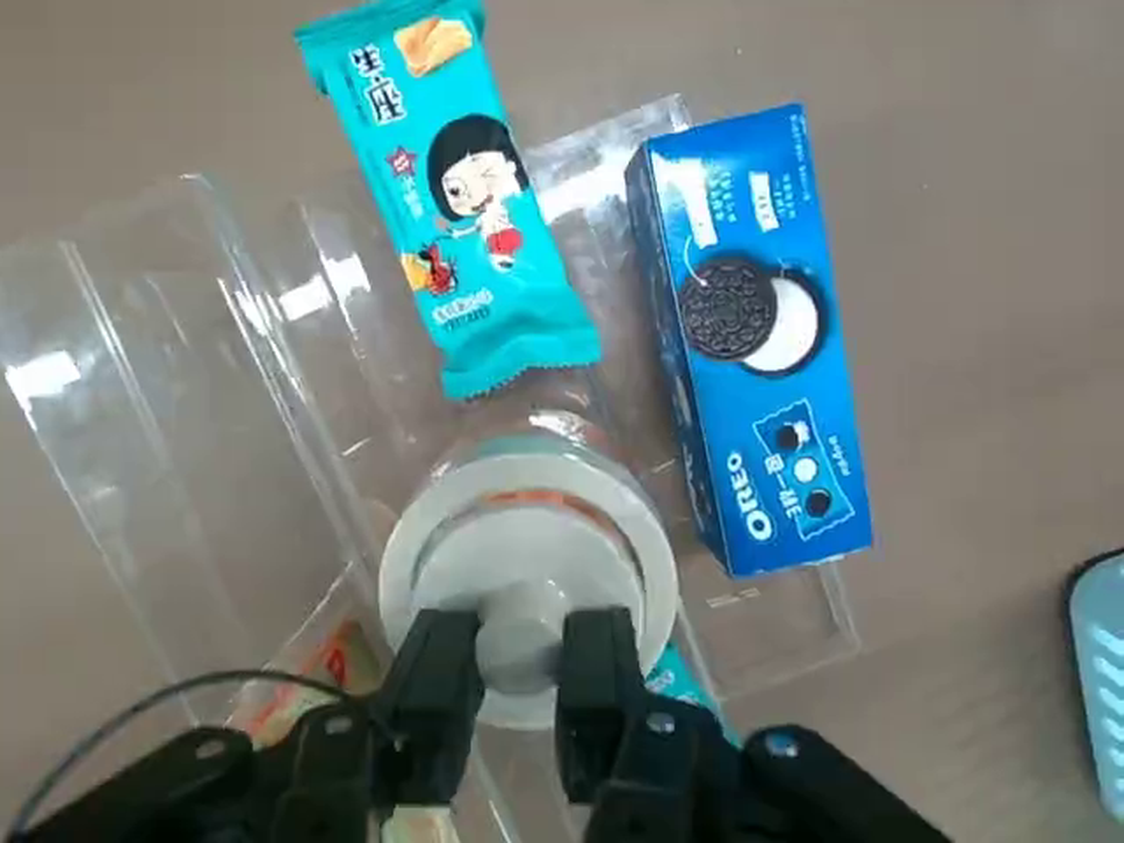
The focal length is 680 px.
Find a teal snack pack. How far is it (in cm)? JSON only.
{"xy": [399, 65], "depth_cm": 20.0}
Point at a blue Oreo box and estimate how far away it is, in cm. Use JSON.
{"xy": [724, 202], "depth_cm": 25.0}
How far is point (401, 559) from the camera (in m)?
0.174
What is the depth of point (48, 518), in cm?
34.0
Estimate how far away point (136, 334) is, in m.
0.326
